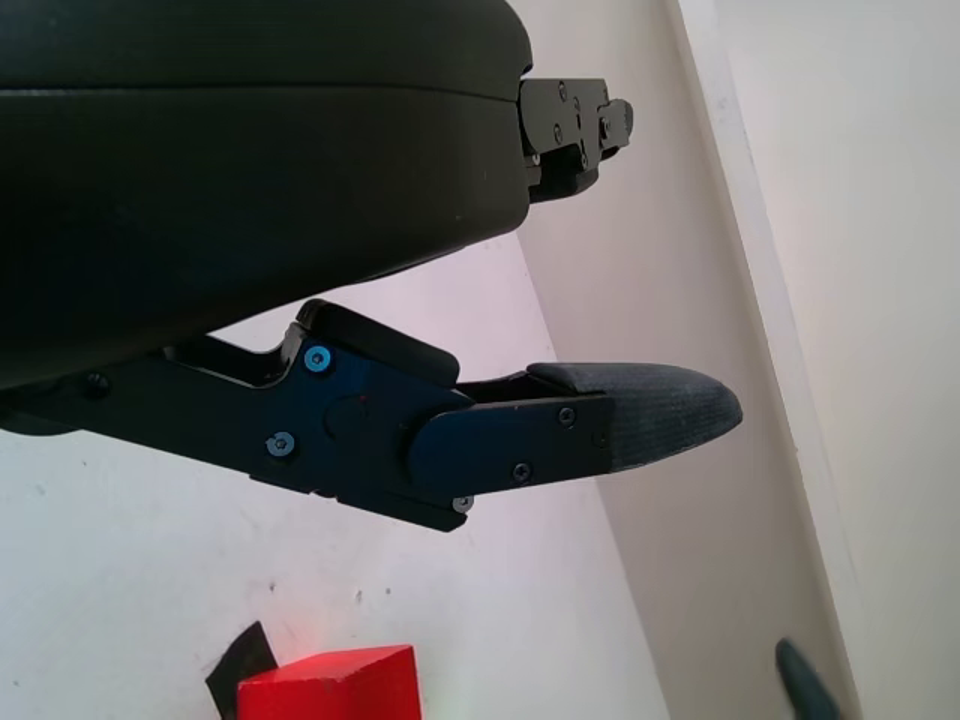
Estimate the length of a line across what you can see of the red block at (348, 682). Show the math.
Physical size ≈ 5.9 cm
Opposite edges: (243, 682), (416, 682)
Size in pixels = 416 - 243 = 173 px
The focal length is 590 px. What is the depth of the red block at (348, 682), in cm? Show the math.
Depth = focal length × physical size / size in pixels = 590 × 5.9 / 173 = 20.1 cm
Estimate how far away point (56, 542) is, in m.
0.159
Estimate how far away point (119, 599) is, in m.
0.170
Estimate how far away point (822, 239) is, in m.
0.567
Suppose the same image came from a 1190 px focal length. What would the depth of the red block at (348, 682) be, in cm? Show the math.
Depth = focal length × physical size / size in pixels = 1190 × 5.9 / 173 = 40.6 cm
